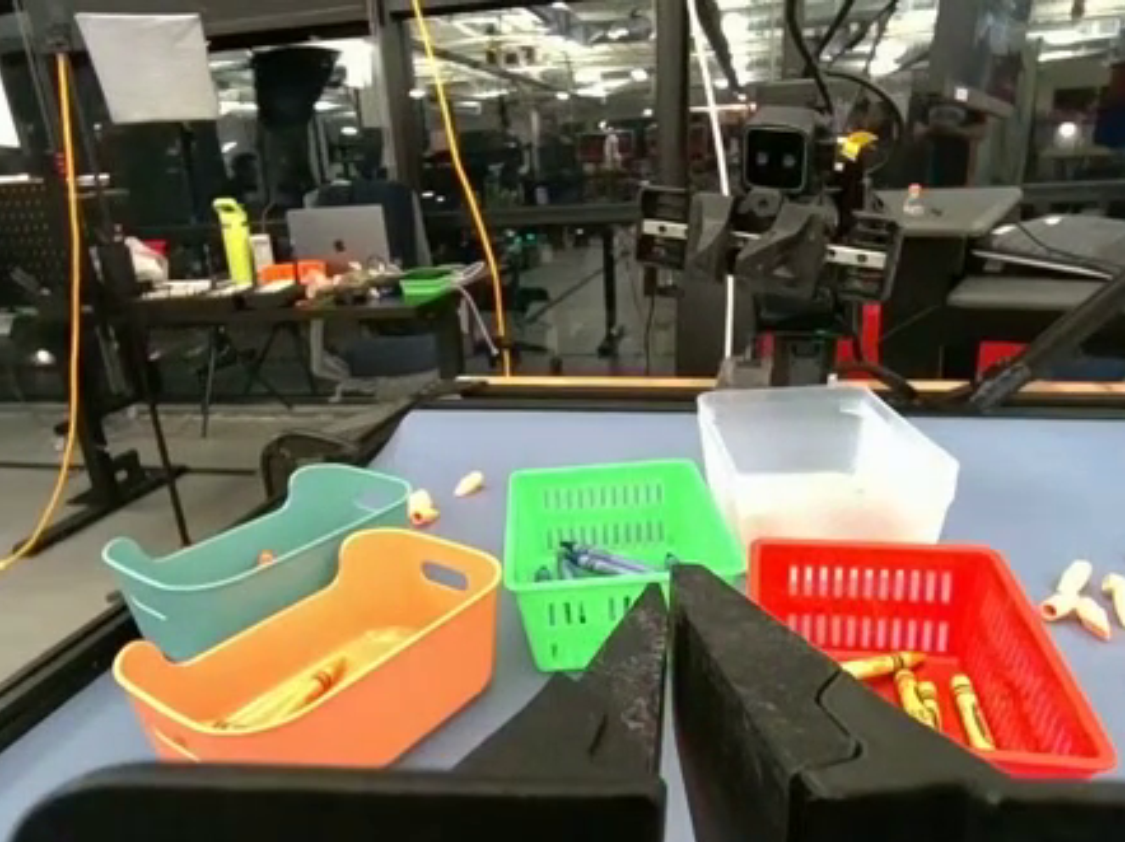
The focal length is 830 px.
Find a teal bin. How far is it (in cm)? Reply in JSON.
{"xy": [169, 596], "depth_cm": 38.3}
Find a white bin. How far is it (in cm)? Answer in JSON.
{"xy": [785, 492], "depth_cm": 44.9}
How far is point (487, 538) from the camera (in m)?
0.55
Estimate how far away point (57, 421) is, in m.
3.86
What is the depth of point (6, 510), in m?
2.92
